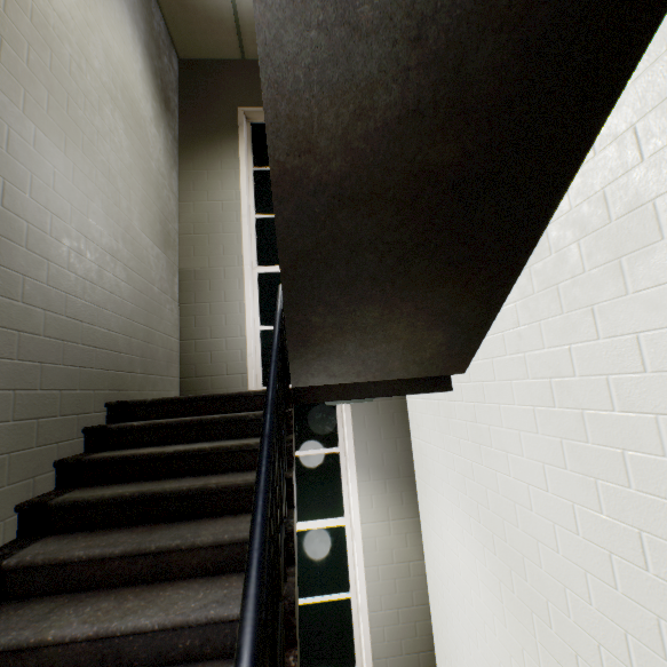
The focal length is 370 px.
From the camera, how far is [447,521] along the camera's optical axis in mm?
3854

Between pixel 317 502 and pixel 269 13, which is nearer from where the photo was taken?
pixel 269 13

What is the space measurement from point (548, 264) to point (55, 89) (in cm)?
345

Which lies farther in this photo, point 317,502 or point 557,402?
point 317,502

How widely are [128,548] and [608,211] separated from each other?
2713 millimetres

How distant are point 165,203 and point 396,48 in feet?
13.6

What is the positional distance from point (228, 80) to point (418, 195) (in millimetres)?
5388

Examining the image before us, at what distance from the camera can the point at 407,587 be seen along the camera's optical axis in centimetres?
467

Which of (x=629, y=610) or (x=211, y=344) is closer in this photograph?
(x=629, y=610)

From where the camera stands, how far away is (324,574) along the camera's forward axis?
4.79m

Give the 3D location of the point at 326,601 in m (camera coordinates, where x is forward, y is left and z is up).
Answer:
(4.74, 0.09, -3.38)

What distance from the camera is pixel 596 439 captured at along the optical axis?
1.81m

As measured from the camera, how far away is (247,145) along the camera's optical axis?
5.59 meters

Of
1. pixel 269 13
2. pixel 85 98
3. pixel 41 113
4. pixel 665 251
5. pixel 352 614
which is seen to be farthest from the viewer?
pixel 352 614

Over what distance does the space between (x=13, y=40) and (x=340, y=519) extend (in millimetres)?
5396

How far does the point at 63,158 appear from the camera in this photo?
256cm

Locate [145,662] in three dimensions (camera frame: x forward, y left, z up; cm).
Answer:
(147, 73, -129)

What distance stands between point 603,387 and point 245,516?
77.0 inches

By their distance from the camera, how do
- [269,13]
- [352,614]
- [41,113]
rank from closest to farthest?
[269,13]
[41,113]
[352,614]

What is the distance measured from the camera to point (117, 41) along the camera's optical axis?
11.4 ft

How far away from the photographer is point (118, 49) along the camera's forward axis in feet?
11.5

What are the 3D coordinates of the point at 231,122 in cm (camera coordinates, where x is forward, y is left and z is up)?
(545, 155, 320)

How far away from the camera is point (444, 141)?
1590mm
